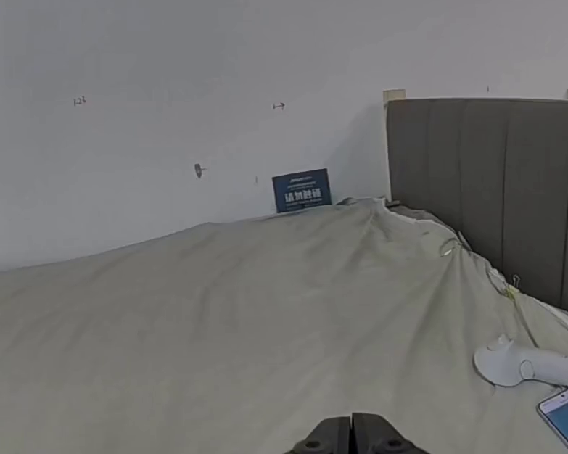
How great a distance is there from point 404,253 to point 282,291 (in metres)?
0.250

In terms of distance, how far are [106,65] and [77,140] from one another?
0.788 feet

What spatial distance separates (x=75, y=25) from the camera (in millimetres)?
1089

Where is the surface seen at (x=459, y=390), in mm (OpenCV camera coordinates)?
(195, 188, 416)

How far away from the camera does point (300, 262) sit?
835mm

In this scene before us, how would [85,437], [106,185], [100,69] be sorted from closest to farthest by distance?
[85,437] < [100,69] < [106,185]

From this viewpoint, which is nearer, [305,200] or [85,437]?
[85,437]

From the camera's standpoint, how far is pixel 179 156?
4.067 feet

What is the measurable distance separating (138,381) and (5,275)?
0.890 metres

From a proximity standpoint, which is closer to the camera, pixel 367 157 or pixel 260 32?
pixel 260 32

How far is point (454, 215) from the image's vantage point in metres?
0.792

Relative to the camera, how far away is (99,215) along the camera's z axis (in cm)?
125.4

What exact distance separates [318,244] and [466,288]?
0.388 metres

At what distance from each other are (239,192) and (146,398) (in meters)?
0.851

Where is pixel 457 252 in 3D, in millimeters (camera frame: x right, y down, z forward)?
(310, 46, 695)

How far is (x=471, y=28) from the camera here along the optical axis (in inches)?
47.86

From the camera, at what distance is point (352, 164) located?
1307 millimetres

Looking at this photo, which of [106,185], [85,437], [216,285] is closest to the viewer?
[85,437]

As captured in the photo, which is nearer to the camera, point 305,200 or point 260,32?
point 260,32

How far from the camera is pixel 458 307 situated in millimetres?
559

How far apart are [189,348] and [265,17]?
0.982m

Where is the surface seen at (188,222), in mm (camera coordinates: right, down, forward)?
(-304, -16, 1295)

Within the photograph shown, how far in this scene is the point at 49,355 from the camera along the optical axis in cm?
63.8
